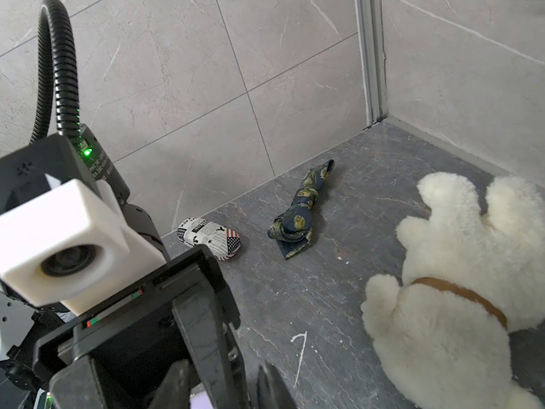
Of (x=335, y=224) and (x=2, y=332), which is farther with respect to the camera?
(x=335, y=224)

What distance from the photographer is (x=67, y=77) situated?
0.390 feet

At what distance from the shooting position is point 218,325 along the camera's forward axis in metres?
0.14

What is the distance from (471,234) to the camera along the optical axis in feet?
1.12

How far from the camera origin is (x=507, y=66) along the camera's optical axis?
47.9cm

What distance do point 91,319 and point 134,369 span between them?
0.109 feet

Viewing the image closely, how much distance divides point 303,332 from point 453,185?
0.821ft

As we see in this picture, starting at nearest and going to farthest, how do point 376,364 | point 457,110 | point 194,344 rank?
point 194,344
point 376,364
point 457,110

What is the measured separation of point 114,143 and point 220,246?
312mm

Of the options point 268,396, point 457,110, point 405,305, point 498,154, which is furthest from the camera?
point 457,110

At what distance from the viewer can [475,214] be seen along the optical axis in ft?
1.16

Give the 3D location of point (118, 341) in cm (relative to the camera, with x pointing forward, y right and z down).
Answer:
(13.9, -7.6, 6.3)

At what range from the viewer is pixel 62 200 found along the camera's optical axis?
87mm

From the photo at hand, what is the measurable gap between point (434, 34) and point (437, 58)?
0.125 ft

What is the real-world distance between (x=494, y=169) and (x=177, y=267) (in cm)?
56.0

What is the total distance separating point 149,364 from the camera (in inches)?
6.09

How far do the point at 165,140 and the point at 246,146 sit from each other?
0.19 m

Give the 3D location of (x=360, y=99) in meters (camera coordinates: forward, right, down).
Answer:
(0.771, 0.204, -0.237)

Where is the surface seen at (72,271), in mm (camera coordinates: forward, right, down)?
(99, -72, 22)

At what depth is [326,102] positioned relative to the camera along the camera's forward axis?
0.74m

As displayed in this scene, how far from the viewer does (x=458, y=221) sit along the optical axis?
13.74 inches

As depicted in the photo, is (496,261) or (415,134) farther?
(415,134)

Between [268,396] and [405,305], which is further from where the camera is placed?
[405,305]
